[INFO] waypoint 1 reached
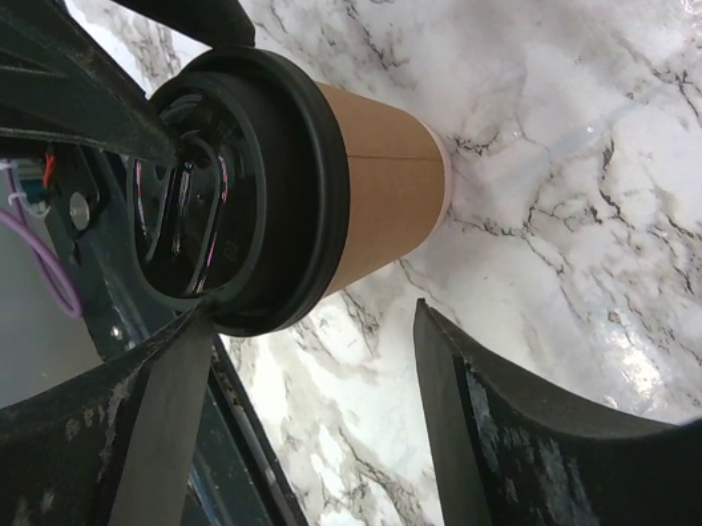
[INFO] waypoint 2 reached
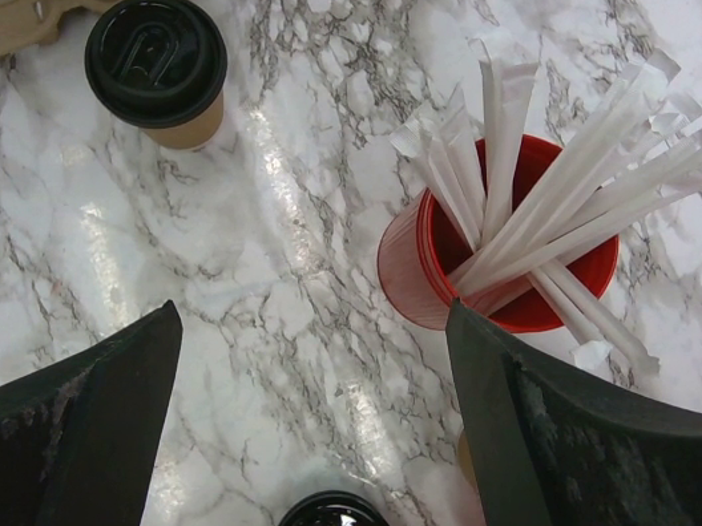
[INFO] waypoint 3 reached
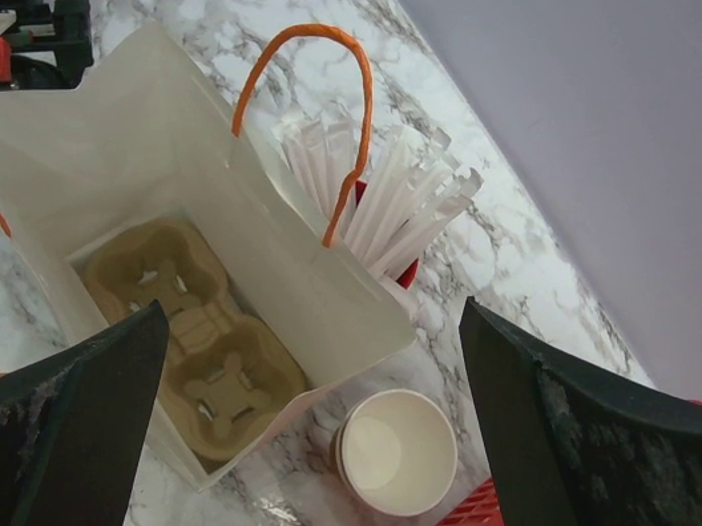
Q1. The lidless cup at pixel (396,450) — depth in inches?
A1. Around 18.1 inches

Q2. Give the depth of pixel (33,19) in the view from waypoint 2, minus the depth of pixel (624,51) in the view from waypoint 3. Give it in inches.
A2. -2.6 inches

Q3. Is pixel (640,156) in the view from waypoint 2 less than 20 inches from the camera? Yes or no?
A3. Yes

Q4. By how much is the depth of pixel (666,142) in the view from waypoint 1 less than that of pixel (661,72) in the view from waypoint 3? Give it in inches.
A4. 11.2 inches

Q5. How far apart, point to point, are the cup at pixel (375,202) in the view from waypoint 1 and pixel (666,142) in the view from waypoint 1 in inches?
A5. Around 3.9 inches

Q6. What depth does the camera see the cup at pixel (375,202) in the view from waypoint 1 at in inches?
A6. Around 6.2 inches

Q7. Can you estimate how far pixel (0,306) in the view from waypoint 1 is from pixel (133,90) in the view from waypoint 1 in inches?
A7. Around 21.9 inches

